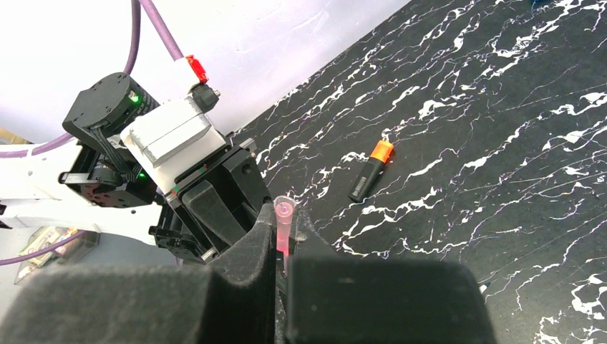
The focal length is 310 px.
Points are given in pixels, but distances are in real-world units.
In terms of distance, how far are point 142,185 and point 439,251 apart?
354mm

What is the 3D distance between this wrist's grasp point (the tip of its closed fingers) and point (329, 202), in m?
0.363

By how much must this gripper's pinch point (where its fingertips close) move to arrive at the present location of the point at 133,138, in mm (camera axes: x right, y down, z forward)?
(-90, -39, 29)

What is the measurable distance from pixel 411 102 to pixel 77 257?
87.5cm

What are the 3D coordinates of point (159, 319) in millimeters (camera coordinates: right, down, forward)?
(-14, 14, 30)

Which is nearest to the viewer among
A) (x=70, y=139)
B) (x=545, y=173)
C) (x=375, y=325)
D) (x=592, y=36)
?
(x=375, y=325)

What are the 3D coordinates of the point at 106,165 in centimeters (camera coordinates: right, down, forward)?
(-18.4, -0.9, 28.6)

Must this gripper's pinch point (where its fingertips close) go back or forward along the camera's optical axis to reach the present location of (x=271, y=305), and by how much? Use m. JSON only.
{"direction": "back", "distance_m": 0.066}

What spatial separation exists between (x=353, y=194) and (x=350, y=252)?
0.088 m

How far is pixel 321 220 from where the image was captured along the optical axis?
499 millimetres

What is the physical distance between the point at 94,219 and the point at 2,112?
1.145ft

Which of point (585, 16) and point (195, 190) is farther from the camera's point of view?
point (585, 16)

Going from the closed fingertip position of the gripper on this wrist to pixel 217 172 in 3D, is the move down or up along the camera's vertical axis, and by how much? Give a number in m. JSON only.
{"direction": "up", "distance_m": 0.020}

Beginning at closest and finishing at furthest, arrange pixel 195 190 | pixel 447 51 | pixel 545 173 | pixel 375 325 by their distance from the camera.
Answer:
pixel 375 325 < pixel 195 190 < pixel 545 173 < pixel 447 51

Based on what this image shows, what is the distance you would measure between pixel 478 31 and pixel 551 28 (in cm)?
10.0

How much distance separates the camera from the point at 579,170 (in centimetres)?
36.0

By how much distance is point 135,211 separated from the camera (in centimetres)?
44.4

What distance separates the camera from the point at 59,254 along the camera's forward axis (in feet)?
2.599

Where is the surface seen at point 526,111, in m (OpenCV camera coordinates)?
(0.304, -0.087, 0.420)

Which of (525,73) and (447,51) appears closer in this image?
(525,73)

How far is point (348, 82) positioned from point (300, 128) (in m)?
0.132

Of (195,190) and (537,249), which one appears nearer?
(195,190)

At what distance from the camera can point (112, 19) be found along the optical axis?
1.720 feet

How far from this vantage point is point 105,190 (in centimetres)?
30.1

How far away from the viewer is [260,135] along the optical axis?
0.672 meters

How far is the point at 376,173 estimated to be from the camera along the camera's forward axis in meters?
0.479

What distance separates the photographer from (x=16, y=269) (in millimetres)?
780
